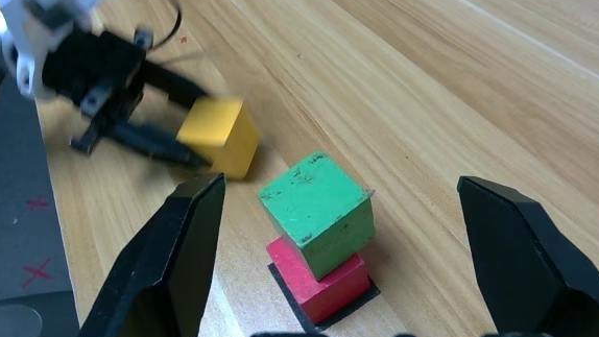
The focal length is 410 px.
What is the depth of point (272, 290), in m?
0.254
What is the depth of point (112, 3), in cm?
51.7
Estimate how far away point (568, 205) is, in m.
0.248
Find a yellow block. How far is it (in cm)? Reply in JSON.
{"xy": [219, 129], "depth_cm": 28.6}
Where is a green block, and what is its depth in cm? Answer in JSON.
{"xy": [316, 206], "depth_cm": 19.5}
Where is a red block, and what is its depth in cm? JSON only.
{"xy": [320, 298], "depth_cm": 21.6}
